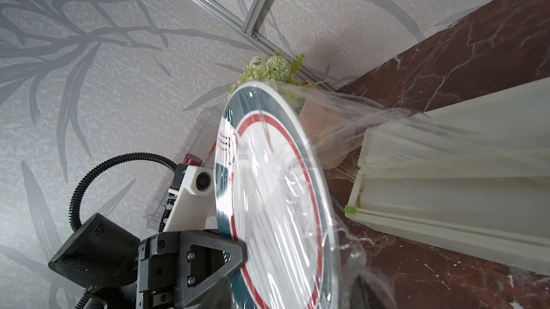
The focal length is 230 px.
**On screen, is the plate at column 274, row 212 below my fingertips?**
No.

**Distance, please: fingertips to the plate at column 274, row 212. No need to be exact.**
65 millimeters.

